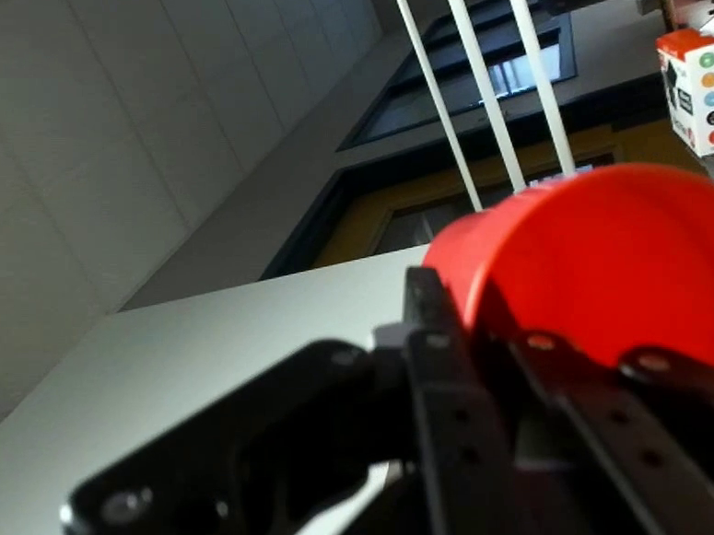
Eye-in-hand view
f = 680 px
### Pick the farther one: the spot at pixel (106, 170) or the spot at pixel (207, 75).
The spot at pixel (207, 75)

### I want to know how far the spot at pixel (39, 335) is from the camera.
Around 6.8 feet

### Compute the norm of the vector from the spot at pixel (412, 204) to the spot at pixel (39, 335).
Around 6.8 feet

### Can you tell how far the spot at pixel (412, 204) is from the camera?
Around 11.9 feet

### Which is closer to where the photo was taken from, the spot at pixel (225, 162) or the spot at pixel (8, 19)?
The spot at pixel (8, 19)

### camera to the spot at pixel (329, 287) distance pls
Around 5.0 feet

